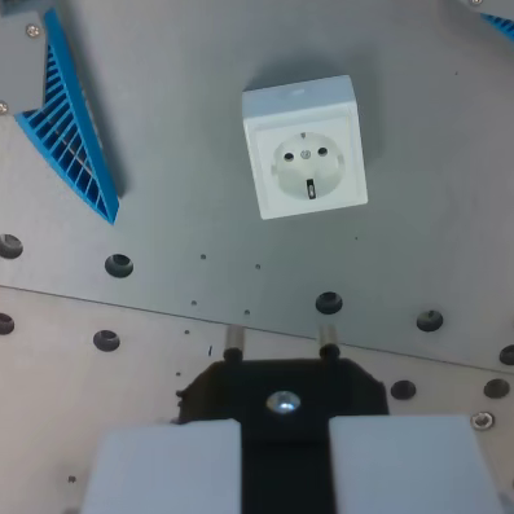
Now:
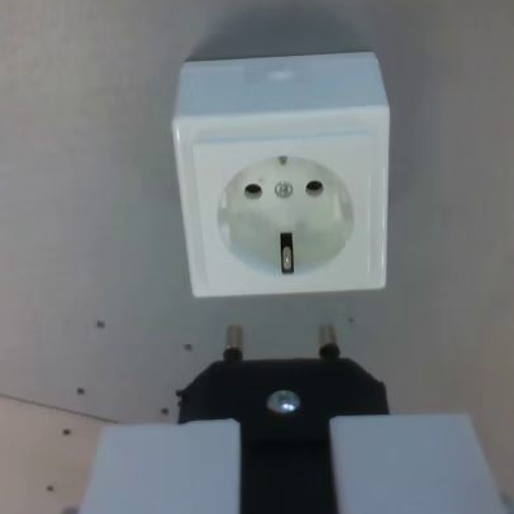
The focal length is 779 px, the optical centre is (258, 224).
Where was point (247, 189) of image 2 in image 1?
[286, 156]
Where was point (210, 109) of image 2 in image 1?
[262, 112]
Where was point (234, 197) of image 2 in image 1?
[279, 161]
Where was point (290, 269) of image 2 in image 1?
[314, 196]
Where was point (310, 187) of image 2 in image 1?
[320, 151]
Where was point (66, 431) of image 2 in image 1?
[186, 332]
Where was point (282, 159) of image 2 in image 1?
[303, 135]
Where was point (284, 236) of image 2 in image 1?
[308, 180]
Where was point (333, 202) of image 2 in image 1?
[333, 158]
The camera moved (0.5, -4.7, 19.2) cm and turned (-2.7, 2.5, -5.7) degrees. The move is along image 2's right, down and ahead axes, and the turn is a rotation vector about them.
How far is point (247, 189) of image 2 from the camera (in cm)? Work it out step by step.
In image 1: (286, 156)
Lens distortion: small
Corrected for the turn = (286, 156) rotated by (2.7, -2.5, 5.7) degrees = (261, 120)
Shift in y = 120 - 189 = -69 px
Pixels from centre = 120 - 224 = -104 px
Depth = (focal length · move down - pixels from centre · move ahead) / shift = (779 · (-4.7) - (-104) · 19.2) / (-69) = (-3661.3 - (-1996.8)) / (-69) = -1664.5 / (-69) = 24.1 cm
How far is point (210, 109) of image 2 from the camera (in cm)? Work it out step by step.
In image 1: (262, 112)
Lens distortion: small
Corrected for the turn = (262, 112) rotated by (2.7, -2.5, 5.7) degrees = (241, 74)
Shift in y = 74 - 109 = -35 px
Pixels from centre = 74 - 224 = -150 px
Depth = (focal length · move down - pixels from centre · move ahead) / shift = (779 · (-4.7) - (-150) · 19.2) / (-35) = (-3661.3 - (-2880)) / (-35) = -781.3 / (-35) = 22.3 cm
